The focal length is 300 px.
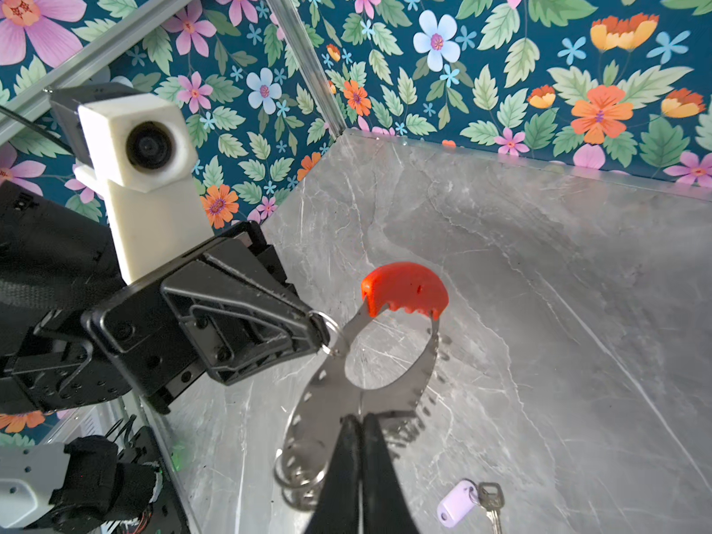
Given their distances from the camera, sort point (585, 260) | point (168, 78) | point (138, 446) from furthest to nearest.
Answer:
point (168, 78) → point (138, 446) → point (585, 260)

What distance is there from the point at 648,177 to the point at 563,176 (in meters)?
0.108

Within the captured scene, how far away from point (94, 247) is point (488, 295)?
16.70 inches

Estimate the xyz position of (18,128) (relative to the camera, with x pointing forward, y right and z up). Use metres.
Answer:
(0.440, -0.494, 0.190)

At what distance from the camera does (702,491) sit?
261mm

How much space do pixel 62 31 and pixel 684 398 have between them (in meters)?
0.912

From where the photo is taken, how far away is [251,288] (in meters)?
0.142

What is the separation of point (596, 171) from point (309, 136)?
647 mm

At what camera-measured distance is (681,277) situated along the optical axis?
343mm

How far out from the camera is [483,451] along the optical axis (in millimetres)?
336

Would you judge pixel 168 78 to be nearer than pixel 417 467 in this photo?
No

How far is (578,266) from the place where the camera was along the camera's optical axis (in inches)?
15.51

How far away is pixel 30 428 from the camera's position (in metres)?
0.602

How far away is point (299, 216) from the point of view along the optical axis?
68.4cm

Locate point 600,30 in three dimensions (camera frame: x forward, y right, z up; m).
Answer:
(0.351, 0.297, 0.270)

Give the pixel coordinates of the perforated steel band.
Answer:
(318,402)

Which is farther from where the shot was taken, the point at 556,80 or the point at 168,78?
the point at 168,78

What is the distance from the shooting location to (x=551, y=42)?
391 millimetres
